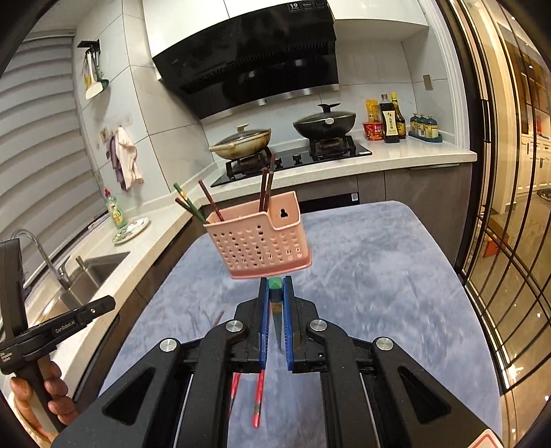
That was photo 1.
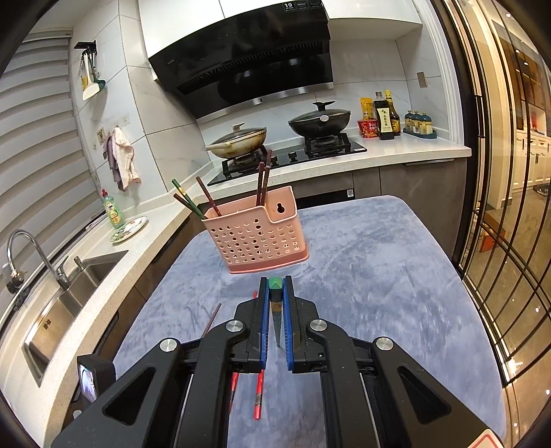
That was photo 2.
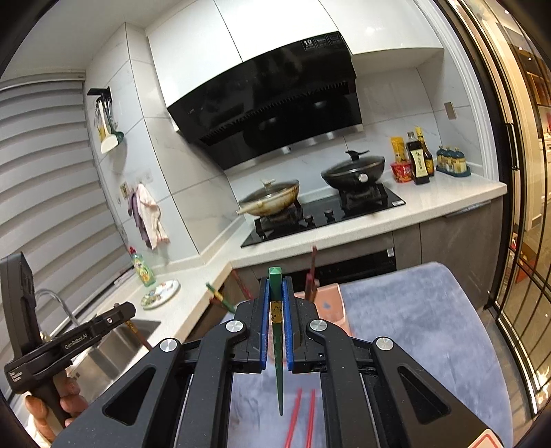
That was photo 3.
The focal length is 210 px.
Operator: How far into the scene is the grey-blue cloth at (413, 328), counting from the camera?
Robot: About 33.8 cm.
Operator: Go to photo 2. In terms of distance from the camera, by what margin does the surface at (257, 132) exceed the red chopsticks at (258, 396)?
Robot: About 73.5 cm.
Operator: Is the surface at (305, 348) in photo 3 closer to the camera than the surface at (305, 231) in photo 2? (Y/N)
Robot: Y.
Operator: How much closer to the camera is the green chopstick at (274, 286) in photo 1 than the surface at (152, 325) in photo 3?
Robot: 47.0 cm.
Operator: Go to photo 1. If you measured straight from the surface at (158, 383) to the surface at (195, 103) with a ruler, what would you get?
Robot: About 137.8 cm.
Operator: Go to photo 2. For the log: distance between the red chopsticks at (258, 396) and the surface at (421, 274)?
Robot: About 32.2 cm.
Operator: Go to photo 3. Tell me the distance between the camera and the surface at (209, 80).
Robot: About 75.8 cm.
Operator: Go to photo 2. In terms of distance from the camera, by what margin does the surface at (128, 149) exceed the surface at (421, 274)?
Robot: About 47.2 cm.
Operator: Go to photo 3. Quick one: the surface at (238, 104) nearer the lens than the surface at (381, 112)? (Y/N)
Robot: Y.
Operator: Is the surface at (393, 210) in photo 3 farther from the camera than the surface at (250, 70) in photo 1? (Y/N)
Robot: N.
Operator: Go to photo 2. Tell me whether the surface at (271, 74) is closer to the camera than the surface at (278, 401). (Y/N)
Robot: N.
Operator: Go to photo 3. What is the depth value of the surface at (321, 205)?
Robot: About 111.5 cm.
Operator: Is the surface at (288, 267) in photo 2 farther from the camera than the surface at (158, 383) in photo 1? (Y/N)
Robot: Y.
